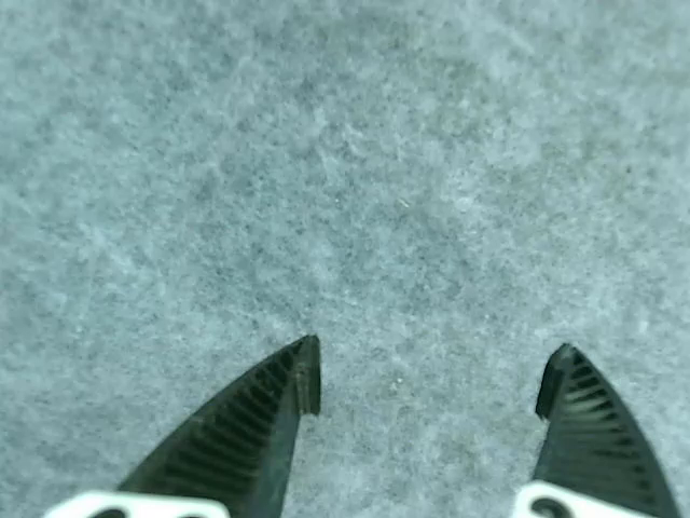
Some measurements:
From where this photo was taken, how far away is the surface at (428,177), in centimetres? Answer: about 13.2cm
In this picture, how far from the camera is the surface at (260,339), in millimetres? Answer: about 132mm
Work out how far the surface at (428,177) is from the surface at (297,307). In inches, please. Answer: about 2.0in
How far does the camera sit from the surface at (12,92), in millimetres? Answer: about 124mm
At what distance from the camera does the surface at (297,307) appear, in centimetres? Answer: about 13.2cm
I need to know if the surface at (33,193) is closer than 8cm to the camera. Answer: no
